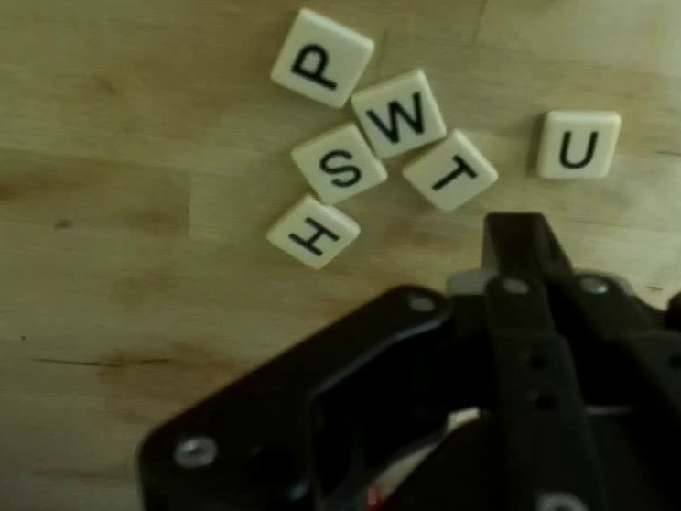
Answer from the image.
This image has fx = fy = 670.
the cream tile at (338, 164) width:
0.7 inches
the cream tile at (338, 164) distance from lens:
6.7 inches
